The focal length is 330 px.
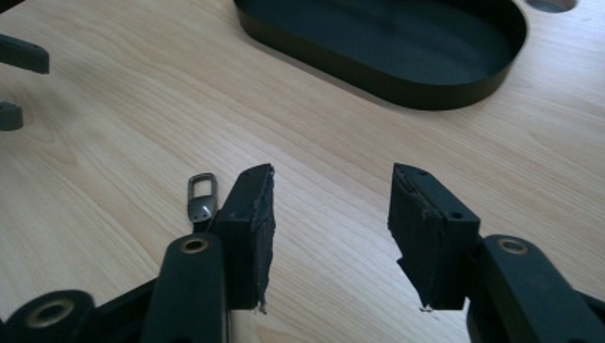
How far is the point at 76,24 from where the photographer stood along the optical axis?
386 mm

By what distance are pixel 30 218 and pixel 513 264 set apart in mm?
317

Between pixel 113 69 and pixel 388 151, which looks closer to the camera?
pixel 388 151

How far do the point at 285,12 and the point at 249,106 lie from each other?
0.137 metres

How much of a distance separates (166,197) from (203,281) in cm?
21.0

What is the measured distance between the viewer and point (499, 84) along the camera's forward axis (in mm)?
267

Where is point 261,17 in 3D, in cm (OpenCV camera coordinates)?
(-4.5, -16.9, 35.5)

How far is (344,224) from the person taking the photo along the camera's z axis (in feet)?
0.741

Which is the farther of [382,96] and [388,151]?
[382,96]

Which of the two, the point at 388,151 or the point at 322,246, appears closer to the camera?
the point at 322,246

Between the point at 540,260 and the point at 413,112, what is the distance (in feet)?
0.729

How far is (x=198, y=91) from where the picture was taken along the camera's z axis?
307 mm

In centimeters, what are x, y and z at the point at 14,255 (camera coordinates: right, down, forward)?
(-21.1, 6.2, 23.7)

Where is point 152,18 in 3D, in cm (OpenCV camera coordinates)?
(-17.4, -17.8, 37.7)

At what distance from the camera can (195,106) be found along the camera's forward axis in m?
0.297

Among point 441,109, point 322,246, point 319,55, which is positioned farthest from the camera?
point 319,55

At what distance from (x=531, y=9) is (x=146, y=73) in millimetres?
395

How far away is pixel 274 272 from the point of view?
213 millimetres

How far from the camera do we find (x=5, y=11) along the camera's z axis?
441 mm

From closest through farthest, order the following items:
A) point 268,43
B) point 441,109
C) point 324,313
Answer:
point 324,313
point 441,109
point 268,43

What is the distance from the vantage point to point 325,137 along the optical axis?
265 mm

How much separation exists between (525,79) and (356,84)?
14.5 cm

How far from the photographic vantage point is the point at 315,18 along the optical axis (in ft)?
1.129
